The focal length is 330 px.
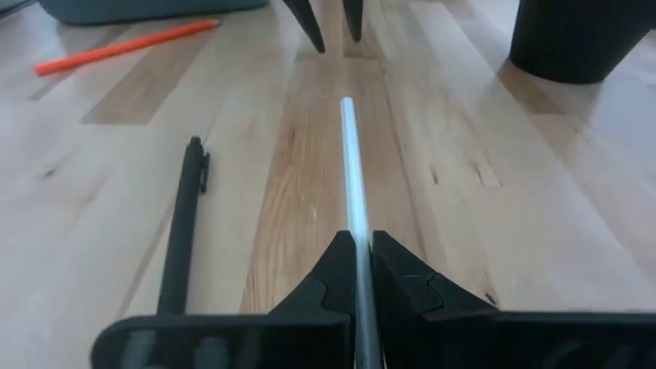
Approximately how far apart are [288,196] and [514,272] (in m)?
0.113

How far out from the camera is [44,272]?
14.0 cm

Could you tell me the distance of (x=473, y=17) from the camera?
0.400 metres

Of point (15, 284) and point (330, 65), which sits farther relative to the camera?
point (330, 65)

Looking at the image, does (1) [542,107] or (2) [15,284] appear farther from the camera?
(1) [542,107]

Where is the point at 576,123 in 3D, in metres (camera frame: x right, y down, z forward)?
(0.178, -0.045, 0.236)

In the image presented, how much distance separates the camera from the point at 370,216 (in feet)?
0.551

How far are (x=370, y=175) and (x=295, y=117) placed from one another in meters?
0.075

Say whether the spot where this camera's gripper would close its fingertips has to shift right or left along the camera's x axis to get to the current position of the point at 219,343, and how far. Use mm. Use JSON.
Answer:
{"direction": "left", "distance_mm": 22}

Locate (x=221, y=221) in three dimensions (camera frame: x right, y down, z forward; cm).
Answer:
(-5.2, 1.8, 16.3)

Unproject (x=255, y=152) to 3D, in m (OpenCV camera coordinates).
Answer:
(-0.044, -0.020, 0.202)

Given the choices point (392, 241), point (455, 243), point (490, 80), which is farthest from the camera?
point (490, 80)

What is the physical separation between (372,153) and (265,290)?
4.19 inches

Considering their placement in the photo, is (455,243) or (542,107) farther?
(542,107)

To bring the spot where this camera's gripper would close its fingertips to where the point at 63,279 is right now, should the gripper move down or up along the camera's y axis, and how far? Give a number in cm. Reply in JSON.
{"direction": "down", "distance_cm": 2.1}

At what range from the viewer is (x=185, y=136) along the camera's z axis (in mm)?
211

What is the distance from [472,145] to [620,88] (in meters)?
0.173

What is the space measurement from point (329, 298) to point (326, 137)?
0.161 m

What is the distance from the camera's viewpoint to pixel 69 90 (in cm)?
25.0

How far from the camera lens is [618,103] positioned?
259 millimetres

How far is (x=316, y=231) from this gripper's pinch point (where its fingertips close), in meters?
0.054

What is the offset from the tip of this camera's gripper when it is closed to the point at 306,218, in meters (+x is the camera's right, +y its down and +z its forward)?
(-0.021, -0.002, 0.057)

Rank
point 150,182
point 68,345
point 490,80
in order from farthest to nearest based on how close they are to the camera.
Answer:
1. point 490,80
2. point 150,182
3. point 68,345

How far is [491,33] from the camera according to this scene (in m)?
0.361

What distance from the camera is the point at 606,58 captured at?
26.1cm

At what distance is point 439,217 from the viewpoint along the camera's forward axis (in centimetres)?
16.8

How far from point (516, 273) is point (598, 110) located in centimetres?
18.7
